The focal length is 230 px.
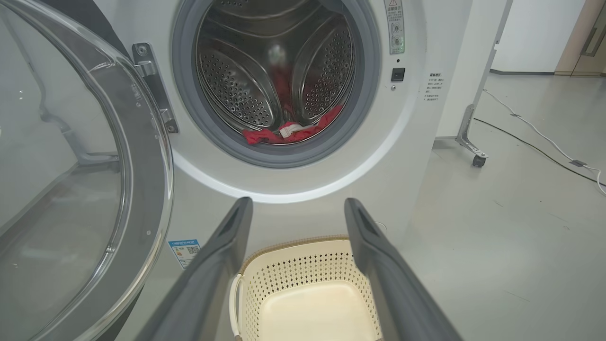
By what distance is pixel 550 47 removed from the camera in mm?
2151

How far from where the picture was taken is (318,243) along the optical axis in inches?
18.90

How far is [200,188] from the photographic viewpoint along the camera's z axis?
42.8 centimetres

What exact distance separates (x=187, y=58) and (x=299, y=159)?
0.240 m

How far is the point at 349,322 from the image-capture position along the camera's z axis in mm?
465

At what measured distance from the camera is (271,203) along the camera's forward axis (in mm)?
465

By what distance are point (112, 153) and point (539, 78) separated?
136.49 inches

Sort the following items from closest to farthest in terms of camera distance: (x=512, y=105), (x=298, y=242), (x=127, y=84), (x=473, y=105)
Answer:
(x=127, y=84), (x=298, y=242), (x=473, y=105), (x=512, y=105)

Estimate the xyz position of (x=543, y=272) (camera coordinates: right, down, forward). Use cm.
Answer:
(61.1, 25.9, 54.6)

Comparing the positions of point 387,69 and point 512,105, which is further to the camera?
point 512,105

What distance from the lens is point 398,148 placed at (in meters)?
0.423

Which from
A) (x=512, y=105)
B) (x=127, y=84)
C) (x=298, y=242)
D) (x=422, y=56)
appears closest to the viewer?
(x=127, y=84)

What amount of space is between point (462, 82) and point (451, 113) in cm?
13.7

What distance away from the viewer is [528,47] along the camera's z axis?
2163 mm

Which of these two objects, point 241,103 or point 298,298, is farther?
point 241,103

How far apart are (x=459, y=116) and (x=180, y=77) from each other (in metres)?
1.121

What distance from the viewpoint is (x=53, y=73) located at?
183 millimetres

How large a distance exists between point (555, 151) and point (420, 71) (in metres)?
1.269

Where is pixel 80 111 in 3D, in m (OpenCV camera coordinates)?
(-0.206, -0.054, 0.210)

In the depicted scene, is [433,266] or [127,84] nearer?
[127,84]

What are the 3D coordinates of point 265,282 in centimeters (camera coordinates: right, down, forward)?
(-7.2, 24.1, 49.0)

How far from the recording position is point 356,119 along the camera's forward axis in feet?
1.316

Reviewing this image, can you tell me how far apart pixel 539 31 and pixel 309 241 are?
125.28 inches
